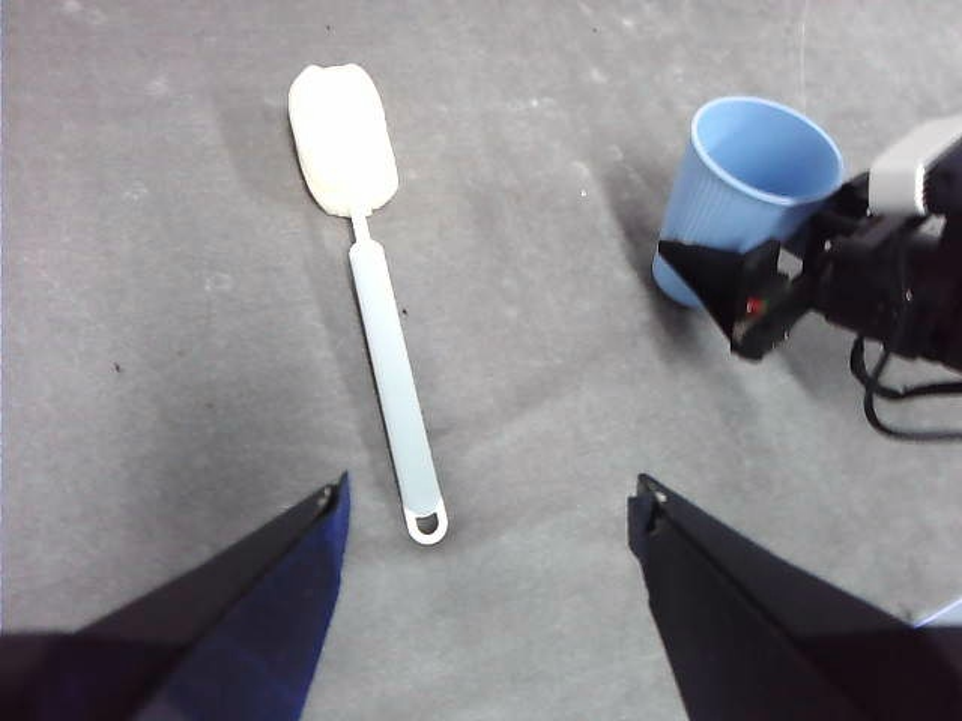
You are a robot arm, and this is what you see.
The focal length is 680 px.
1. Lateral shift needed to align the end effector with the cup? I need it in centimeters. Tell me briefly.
About 16.1 cm right, I think.
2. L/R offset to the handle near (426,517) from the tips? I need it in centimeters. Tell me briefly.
Just about 3.2 cm left.
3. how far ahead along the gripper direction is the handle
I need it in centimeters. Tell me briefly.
About 17.0 cm.
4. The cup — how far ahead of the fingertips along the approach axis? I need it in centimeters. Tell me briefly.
Close to 31.5 cm.
